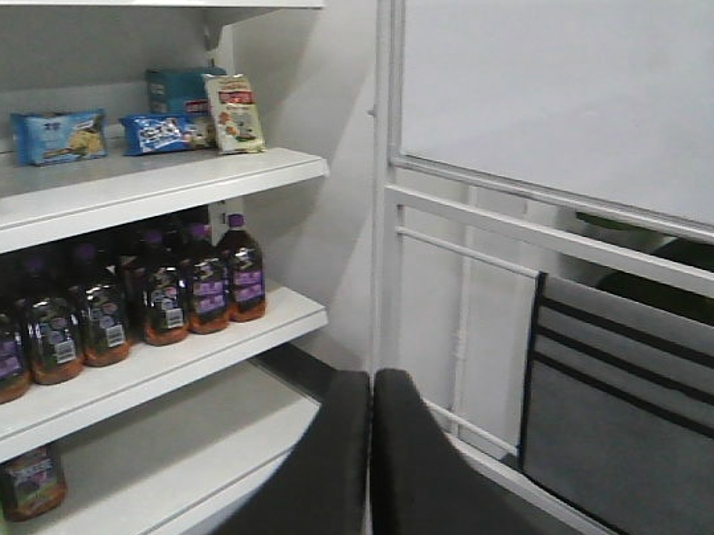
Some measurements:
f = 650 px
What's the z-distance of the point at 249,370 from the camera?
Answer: Approx. 1.57 m.
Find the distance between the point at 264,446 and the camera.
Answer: Approx. 1.32 m.
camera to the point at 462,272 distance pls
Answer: Approx. 1.28 m.
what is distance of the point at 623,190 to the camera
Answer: Approx. 0.67 m.
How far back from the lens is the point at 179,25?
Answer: Approx. 1.33 m.
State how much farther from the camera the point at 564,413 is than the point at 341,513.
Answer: Approx. 0.72 m.
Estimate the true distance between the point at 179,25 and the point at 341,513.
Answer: Approx. 1.40 m.
